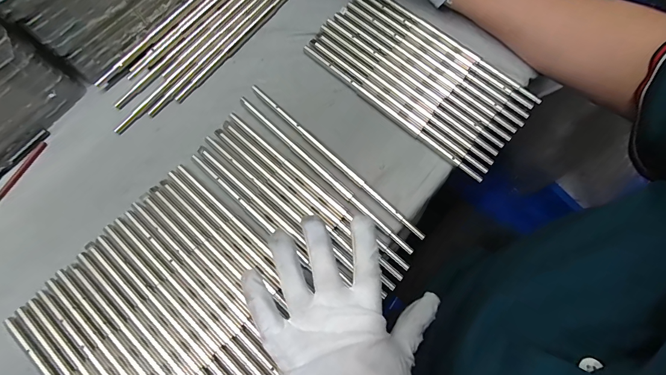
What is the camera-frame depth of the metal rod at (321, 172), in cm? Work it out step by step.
Edge pixels: (242, 98), (412, 252)
True size across the view ≈ 20.8 cm
Apparent size = √((412 - 242)² + (252 - 98)²) = 229 px
Focal length ≈ 340 px
Distance = focal length · true size / apparent size = 340 · 20.8 / 229 = 30.9 cm
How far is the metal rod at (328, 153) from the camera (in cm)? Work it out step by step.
Edge pixels: (252, 87), (423, 239)
True size across the view ≈ 21.0 cm
Apparent size = √((423 - 252)² + (239 - 87)²) = 229 px
Distance = focal length · true size / apparent size = 340 · 21.0 / 229 = 31.2 cm
